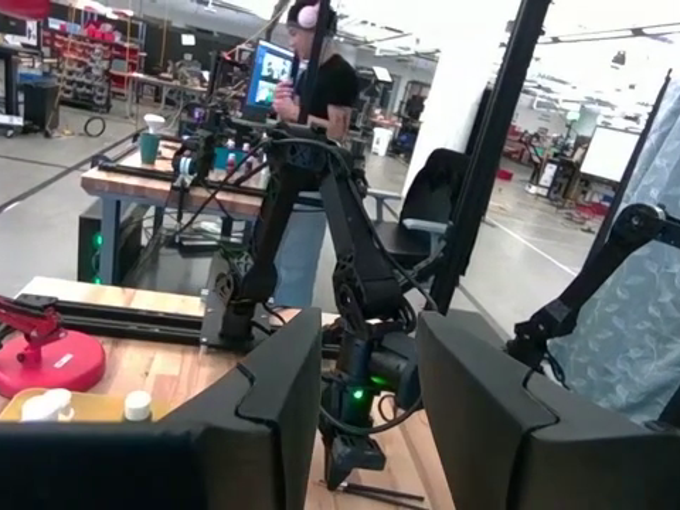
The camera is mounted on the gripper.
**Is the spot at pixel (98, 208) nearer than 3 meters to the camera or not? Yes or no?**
Yes

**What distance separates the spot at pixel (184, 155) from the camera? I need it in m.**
1.692 meters

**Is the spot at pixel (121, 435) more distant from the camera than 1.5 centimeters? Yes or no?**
Yes

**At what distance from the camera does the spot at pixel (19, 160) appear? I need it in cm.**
426.5 centimeters

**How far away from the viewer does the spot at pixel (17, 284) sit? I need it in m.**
2.365 meters

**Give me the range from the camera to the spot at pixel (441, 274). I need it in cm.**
84.3 centimeters

